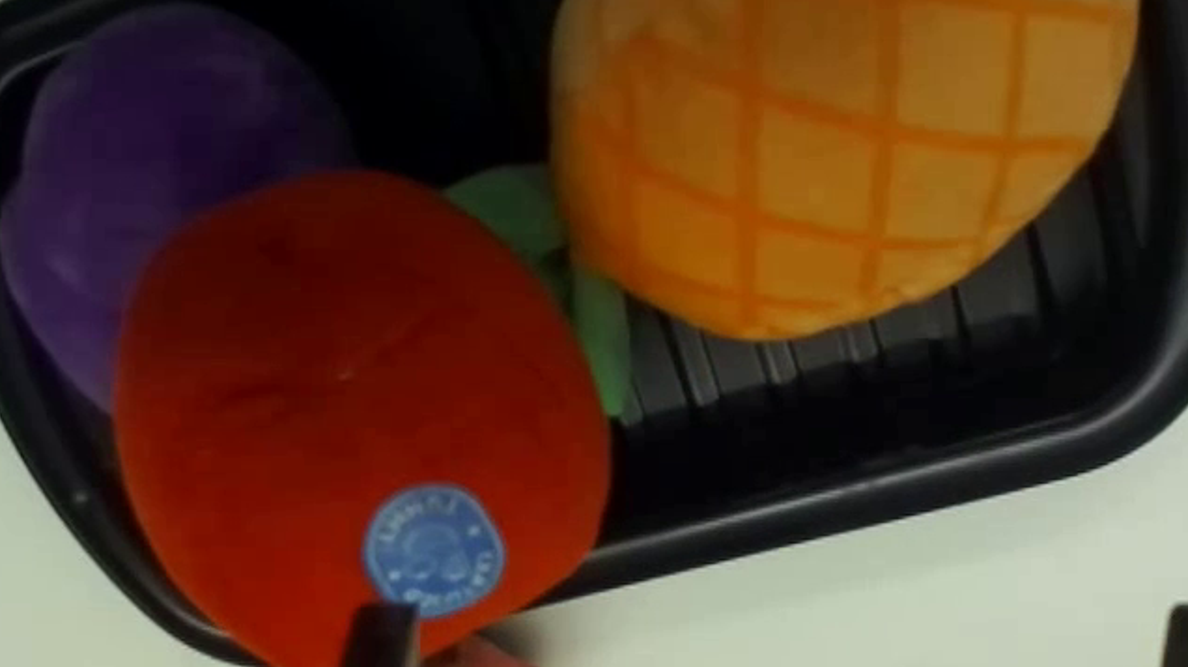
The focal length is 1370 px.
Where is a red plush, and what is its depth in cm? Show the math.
Position in the image: (355, 410)
Edges: (241, 199), (460, 637)
Size in the image = sqrt((460 - 241)^2 + (637 - 199)^2) = 490 px
Real size ≈ 7.6 cm
Depth = focal length * real size / size in the image = 1370 * 7.6 / 490 = 21.2 cm
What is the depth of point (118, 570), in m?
0.32
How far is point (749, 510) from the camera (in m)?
0.28
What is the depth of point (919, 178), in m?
0.20
